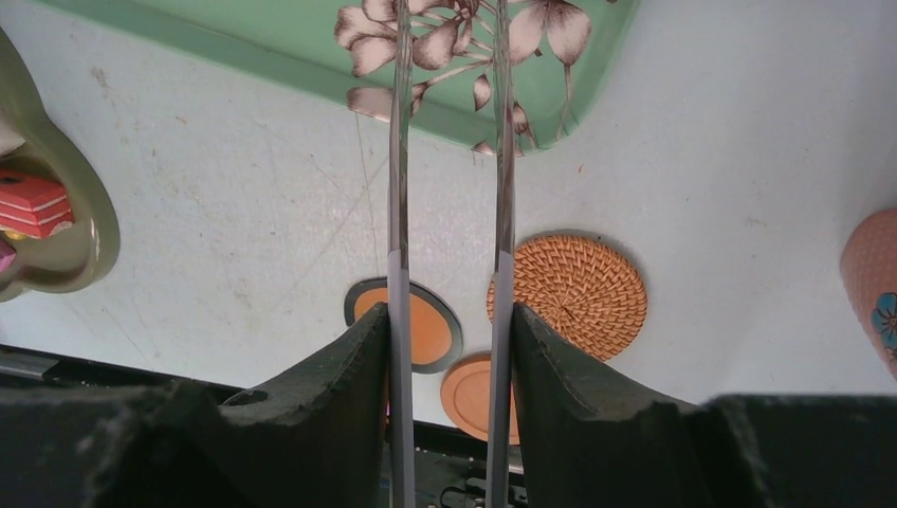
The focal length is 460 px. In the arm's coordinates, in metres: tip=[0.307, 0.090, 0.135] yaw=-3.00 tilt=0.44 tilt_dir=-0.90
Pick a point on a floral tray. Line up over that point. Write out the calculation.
Floral tray: pixel (315, 44)
Spot straight below the gripper: (504, 176)
Gap right in the image ≈ -0.101 m
Gap up in the image ≈ 0.070 m
Image right, in the arm's axes = (cos(yaw), sin(yaw)) = (cos(-3.00), sin(-3.00)) = (-0.990, -0.141)
Image up, in the arm's axes = (-sin(yaw), cos(yaw)) = (0.141, -0.990)
Move = gap right * image right + gap up * image up = -0.101 * (-0.990, -0.141) + 0.070 * (0.141, -0.990) = (0.110, -0.055) m
Goal = tip + move = (0.307, 0.090) + (0.110, -0.055) = (0.417, 0.035) m
Distance to move = sqrt(0.110^2 + (-0.055)^2) = 0.123 m
Already lined up (within 0.02 m)? 0.123 >= 0.02, so no
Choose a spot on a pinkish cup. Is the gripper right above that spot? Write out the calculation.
Pinkish cup: pixel (870, 251)
Spot straight below the gripper: (504, 176)
Gap right in the image ≈ 0.177 m
Gap up in the image ≈ -0.017 m
Image right, in the arm's axes = (cos(yaw), sin(yaw)) = (cos(-3.00), sin(-3.00)) = (-0.990, -0.141)
Image up, in the arm's axes = (-sin(yaw), cos(yaw)) = (0.141, -0.990)
Move = gap right * image right + gap up * image up = 0.177 * (-0.990, -0.141) + (-0.017) * (0.141, -0.990) = (-0.178, -0.008) m
Goal = tip + move = (0.307, 0.090) + (-0.178, -0.008) = (0.129, 0.082) m
Distance to move = sqrt((-0.178)^2 + (-0.008)^2) = 0.178 m
Lined up (within 0.02 m)? 0.178 >= 0.02, so no
